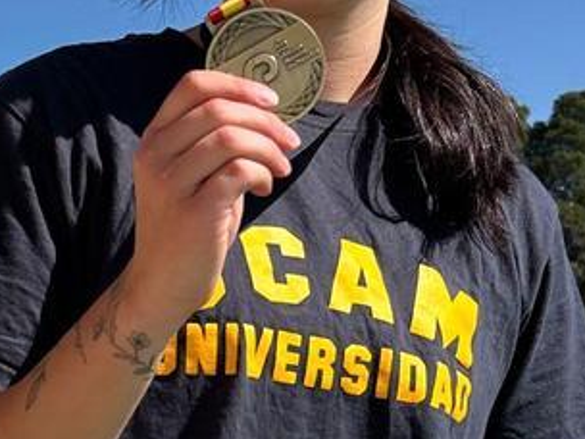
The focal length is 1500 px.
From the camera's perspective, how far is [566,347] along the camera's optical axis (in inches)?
77.2

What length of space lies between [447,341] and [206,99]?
0.58 metres

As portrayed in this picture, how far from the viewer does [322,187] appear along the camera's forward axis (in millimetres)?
1705

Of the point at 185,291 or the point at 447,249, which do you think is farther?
the point at 447,249

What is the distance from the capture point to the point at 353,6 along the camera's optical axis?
1751mm

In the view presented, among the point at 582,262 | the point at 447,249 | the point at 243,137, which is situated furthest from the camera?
the point at 582,262

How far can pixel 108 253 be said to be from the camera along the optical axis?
155 cm

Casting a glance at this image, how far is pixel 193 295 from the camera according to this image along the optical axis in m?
1.30

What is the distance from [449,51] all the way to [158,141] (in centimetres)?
89

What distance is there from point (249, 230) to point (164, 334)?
304mm

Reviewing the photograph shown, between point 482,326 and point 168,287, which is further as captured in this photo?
point 482,326

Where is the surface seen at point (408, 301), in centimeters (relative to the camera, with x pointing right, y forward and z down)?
(13, 166, 9)

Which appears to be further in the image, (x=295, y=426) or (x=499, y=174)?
(x=499, y=174)

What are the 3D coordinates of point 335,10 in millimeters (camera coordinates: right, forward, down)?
(50, 1732, -242)

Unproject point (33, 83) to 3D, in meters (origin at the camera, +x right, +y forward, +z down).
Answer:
(-0.28, 1.60, -0.15)

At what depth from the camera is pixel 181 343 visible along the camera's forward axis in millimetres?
1511

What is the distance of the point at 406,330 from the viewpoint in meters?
1.63

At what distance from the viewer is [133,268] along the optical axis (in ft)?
4.30

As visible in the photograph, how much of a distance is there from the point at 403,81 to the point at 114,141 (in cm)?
47

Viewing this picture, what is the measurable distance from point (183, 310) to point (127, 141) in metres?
0.34

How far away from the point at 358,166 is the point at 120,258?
36 centimetres

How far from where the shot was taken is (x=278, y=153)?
1245 millimetres

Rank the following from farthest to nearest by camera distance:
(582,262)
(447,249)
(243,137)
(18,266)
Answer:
1. (582,262)
2. (447,249)
3. (18,266)
4. (243,137)
